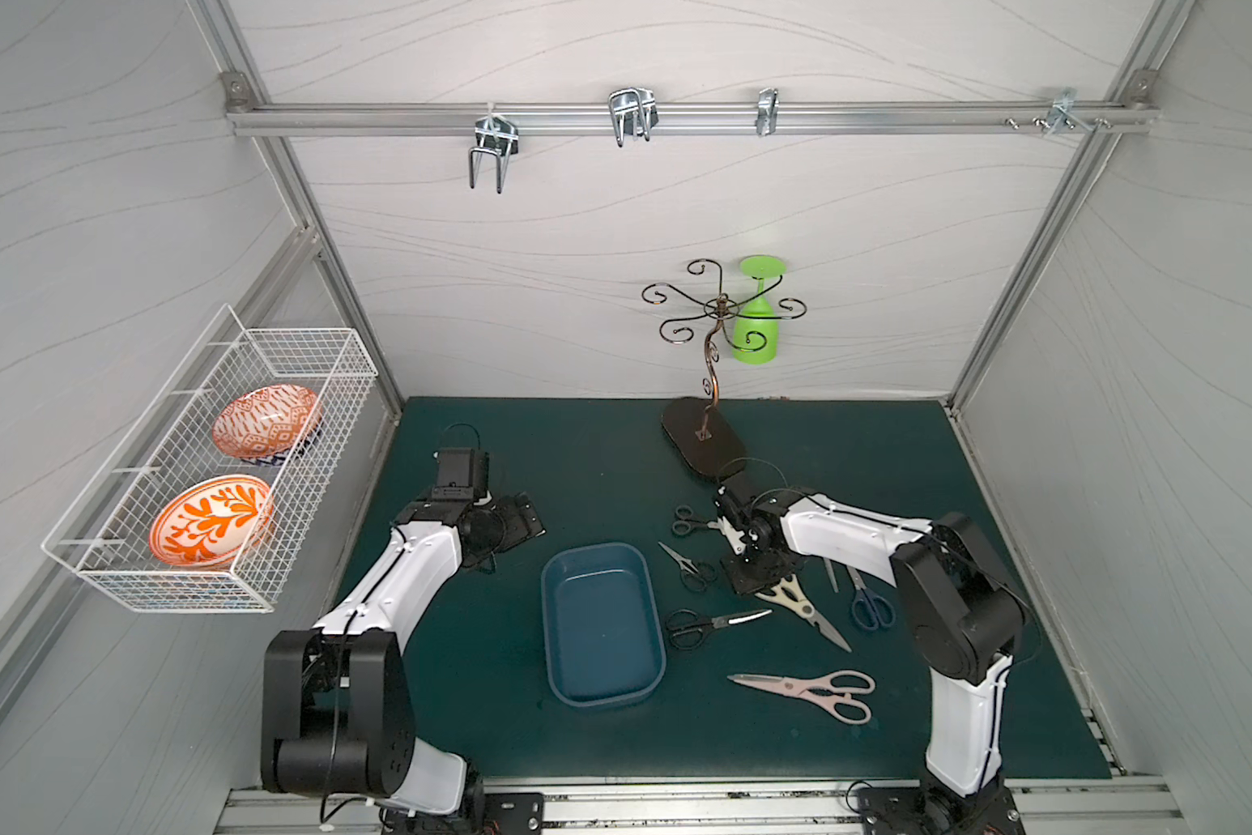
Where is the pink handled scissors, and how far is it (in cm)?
(849, 705), 84.6 cm
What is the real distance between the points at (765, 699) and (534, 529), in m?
0.415
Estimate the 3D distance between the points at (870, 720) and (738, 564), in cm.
28.1
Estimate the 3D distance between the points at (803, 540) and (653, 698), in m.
0.349
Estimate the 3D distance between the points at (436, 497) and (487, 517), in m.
0.081
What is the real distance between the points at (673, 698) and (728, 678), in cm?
8.6
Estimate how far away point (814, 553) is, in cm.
69.1
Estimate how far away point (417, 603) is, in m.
0.545
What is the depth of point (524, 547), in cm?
82.9
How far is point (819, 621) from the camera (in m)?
0.923
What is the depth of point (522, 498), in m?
0.849
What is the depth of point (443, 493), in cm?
70.5
